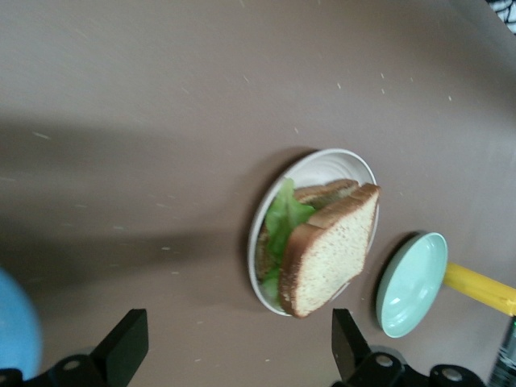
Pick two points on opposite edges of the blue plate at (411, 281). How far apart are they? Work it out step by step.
True size ≈ 19.4 cm
Opposite edges: (386, 332), (435, 233)
Apparent size = √((435 - 386)² + (332 - 233)²) = 110 px
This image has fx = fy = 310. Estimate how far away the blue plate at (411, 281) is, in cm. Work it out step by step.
Depth = focal length × true size / apparent size = 310 × 19.4 / 110 = 54.7 cm
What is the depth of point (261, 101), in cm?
29.4
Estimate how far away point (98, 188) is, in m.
0.232
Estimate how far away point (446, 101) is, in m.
0.490
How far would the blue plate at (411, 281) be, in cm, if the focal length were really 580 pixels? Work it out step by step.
Depth = focal length × true size / apparent size = 580 × 19.4 / 110 = 102.3 cm
